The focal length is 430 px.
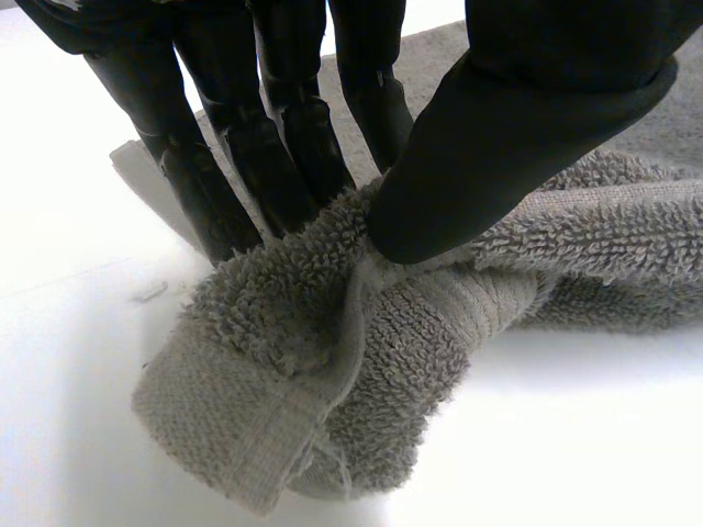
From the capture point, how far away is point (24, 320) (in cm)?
20.3

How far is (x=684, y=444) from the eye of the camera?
146 mm

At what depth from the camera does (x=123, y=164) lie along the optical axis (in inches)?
10.73

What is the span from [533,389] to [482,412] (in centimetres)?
2.1

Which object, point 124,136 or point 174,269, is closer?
point 174,269

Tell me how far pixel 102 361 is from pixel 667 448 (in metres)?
0.219

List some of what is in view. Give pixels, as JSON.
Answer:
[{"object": "towel", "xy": [361, 362]}]

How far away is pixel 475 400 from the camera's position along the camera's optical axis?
0.158 metres

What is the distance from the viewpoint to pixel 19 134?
0.318 meters

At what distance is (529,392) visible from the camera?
15.8 cm

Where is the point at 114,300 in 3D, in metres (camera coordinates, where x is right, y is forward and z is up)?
(-0.114, 0.205, -0.016)

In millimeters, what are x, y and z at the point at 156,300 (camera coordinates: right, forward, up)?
(-93, 204, -16)

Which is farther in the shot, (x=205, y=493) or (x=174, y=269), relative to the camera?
(x=174, y=269)

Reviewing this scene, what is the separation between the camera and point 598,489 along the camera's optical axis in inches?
5.50

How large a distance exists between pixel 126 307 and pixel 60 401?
47 millimetres

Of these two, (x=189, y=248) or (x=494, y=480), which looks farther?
(x=189, y=248)

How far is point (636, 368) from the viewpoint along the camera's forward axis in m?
0.161
